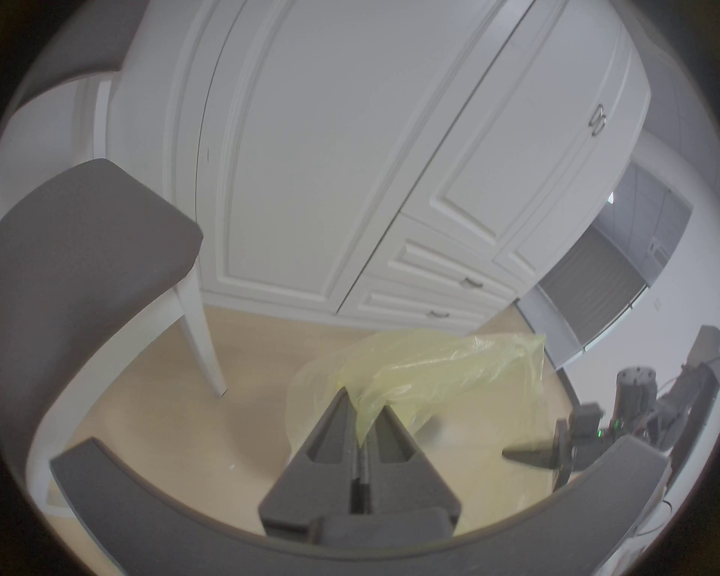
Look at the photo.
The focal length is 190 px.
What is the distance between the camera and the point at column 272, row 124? approx. 23.4 centimeters
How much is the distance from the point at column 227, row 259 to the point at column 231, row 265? approx. 2.0 centimeters
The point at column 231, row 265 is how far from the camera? approx. 42.1 centimeters
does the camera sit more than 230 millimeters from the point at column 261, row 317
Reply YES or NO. YES
